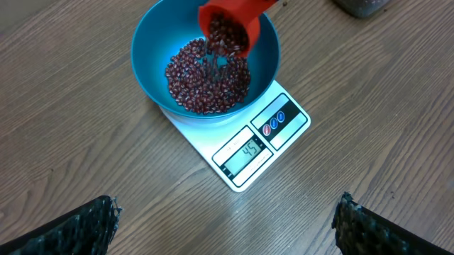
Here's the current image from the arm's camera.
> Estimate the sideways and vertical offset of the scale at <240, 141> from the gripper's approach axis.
0.016 metres to the right / 0.081 metres down
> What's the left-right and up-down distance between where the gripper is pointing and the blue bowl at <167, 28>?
0.078 metres to the left / 0.057 metres up
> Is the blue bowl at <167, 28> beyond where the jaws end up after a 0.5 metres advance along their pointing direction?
no
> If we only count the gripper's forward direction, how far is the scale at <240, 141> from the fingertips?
0.202 metres
